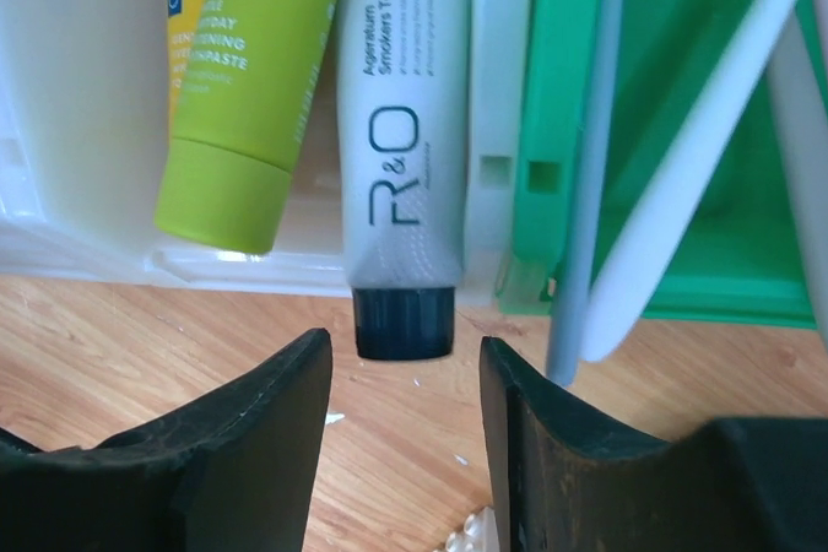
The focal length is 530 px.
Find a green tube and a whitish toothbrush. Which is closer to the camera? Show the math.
Green tube: at (265, 25), depth ≈ 11.5 cm
Whitish toothbrush: at (637, 263), depth ≈ 13.9 cm
Compare the depths: 11.5 < 13.9
Answer: green tube
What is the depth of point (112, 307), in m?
0.231
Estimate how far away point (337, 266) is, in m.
0.162
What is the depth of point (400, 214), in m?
0.127
